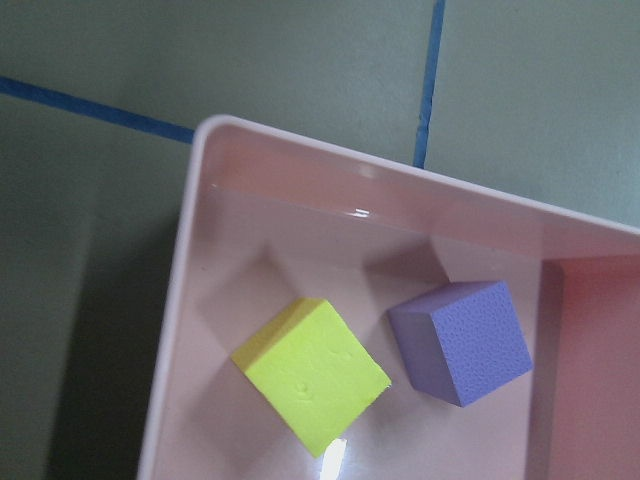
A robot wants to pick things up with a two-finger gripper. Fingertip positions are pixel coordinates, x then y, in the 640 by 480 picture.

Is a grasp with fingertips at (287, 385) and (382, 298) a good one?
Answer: No

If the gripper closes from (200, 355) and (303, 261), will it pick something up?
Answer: No

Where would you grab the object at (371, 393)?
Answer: [[252, 417], [352, 324]]

